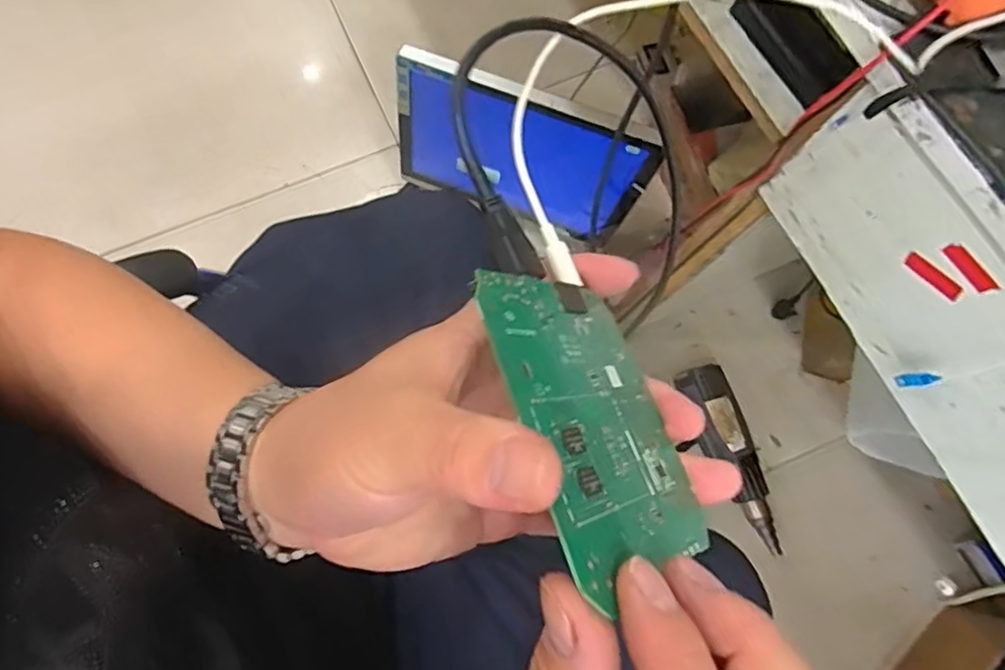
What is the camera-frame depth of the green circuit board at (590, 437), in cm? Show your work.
Edges: (492, 270), (617, 621)
Real size parallel to the image plane ≈ 12.1 cm
Apparent size = √((617 - 492)² + (621 - 270)²) = 373 px
Focal length ≈ 630 px
Distance from the camera = focal length · real size / apparent size = 630 · 12.1 / 373 = 20.4 cm
